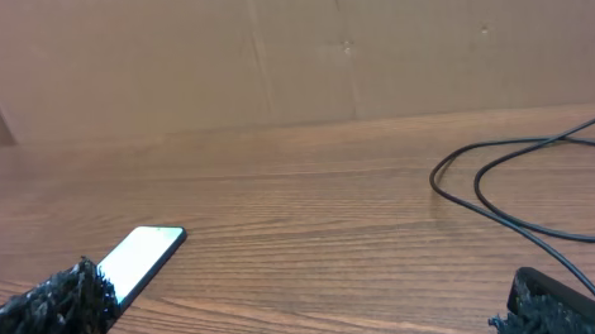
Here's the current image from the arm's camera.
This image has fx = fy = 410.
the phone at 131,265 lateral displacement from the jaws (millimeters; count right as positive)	-189
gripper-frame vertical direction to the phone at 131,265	down
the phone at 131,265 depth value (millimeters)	423
